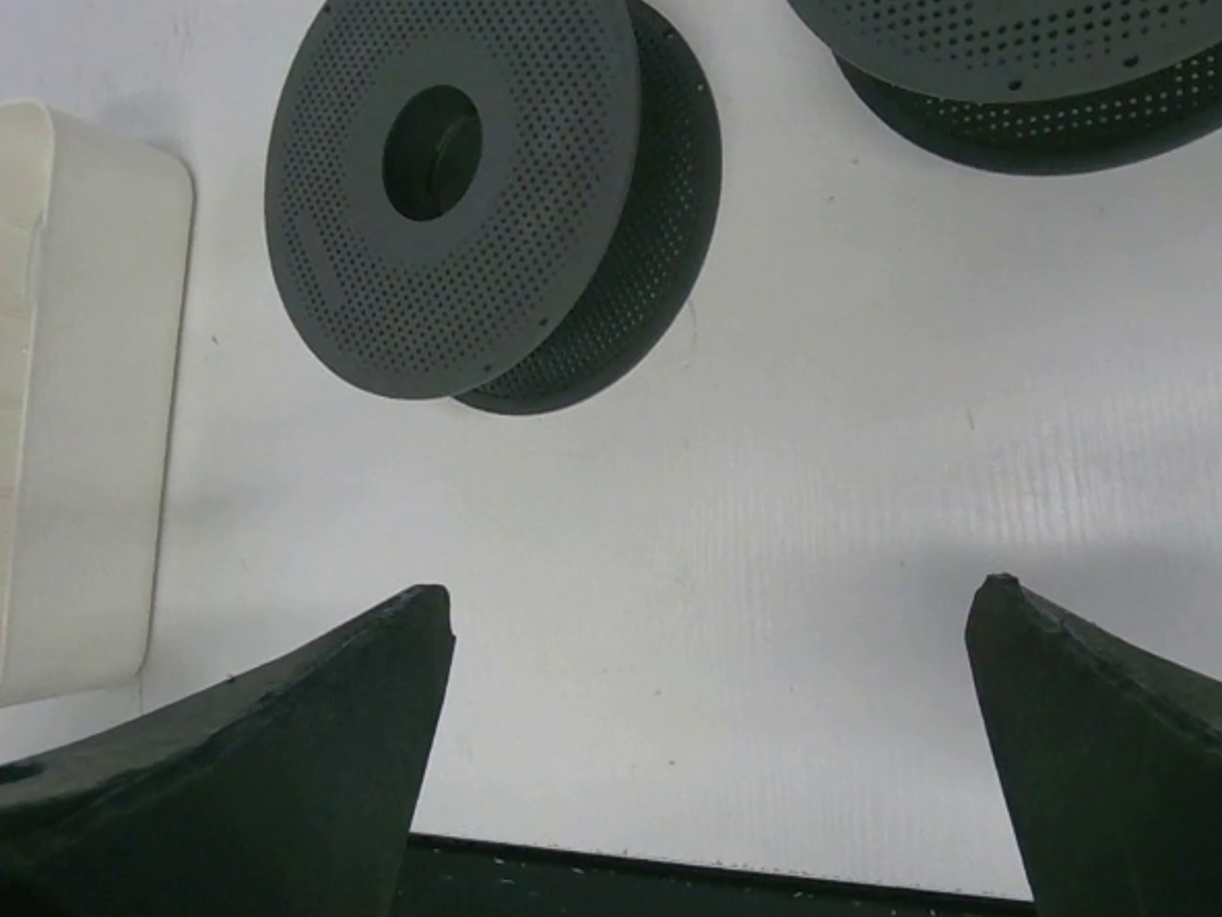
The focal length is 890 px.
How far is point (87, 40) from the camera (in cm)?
60.1
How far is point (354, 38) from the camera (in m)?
0.379
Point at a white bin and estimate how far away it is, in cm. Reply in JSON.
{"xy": [73, 199], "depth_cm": 47.7}
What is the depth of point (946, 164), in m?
0.327
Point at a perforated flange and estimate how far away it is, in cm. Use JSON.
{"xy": [455, 133], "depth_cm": 38.0}
